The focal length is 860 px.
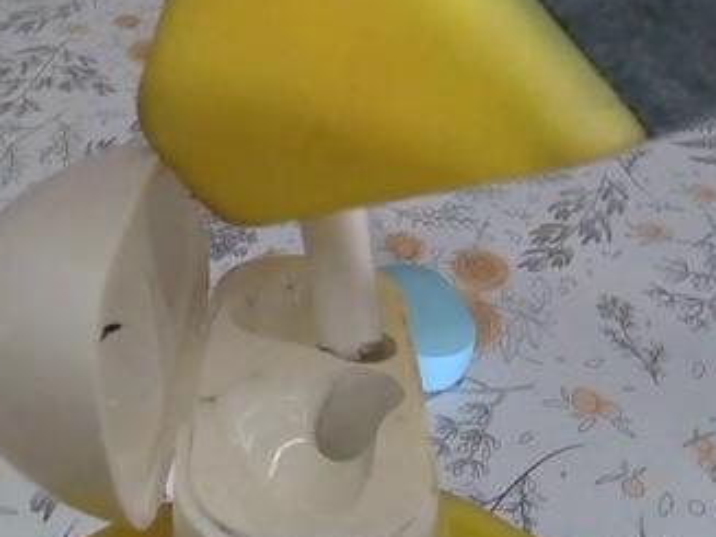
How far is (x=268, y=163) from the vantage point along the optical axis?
6.6cm

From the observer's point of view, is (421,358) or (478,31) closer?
(478,31)

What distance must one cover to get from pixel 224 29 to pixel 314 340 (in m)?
0.032

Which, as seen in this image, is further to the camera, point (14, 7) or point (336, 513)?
point (14, 7)

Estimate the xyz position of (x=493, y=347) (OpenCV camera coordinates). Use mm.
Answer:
(59, 34, 381)

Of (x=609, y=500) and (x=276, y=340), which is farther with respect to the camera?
(x=609, y=500)

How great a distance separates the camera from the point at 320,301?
78 millimetres

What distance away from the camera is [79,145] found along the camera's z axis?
47.2cm

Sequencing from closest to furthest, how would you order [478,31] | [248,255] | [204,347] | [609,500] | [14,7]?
[478,31]
[204,347]
[609,500]
[248,255]
[14,7]

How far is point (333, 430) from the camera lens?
0.073 metres

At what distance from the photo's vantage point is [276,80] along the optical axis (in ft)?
0.197

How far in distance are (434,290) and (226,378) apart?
299 mm

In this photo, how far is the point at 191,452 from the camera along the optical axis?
0.208 ft

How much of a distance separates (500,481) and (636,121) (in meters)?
0.287

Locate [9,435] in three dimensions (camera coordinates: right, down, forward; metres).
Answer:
(-0.024, 0.012, 0.058)

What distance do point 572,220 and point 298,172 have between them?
0.413m

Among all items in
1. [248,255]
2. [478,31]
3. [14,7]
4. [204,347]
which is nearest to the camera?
[478,31]

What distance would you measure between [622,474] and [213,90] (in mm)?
307

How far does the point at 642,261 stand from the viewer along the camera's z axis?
440mm

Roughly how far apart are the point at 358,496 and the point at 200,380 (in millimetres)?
17

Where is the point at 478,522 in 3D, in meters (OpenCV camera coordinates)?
(0.011, 0.023, 0.080)

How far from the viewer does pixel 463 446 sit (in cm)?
33.6

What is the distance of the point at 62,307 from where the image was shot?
2.17 inches
